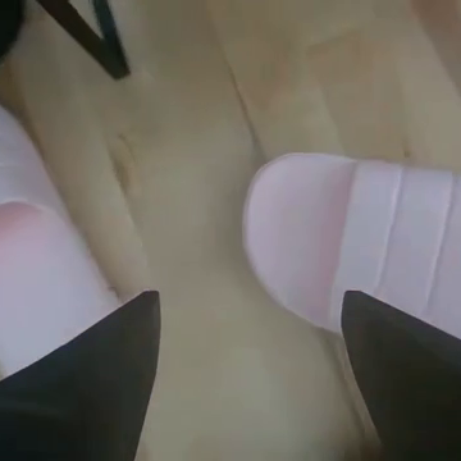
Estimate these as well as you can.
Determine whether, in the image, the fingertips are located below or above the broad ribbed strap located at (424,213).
In the image, the fingertips are below the broad ribbed strap located at (424,213).

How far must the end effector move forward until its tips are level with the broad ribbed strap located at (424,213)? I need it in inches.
3.7 in ahead.

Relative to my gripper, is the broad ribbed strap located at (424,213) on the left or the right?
Right, judging by the image.

